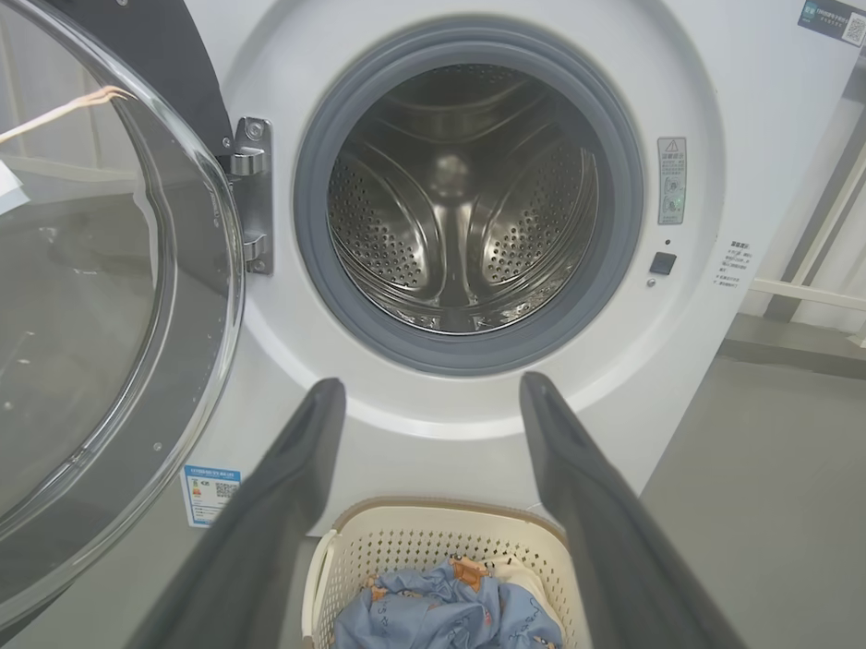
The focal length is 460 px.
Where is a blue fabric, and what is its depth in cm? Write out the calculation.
Pixel: (455, 618)
Edge pixels: (348, 604), (538, 604)
Span in the image = 538 − 348 = 190 px
Actual span ≈ 21.0 cm
Depth = focal length × actual span ÷ span in the image = 460 × 21.0 ÷ 190 = 50.8 cm
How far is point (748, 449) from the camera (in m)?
1.022
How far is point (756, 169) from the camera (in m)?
0.409
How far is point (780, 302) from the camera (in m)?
1.573
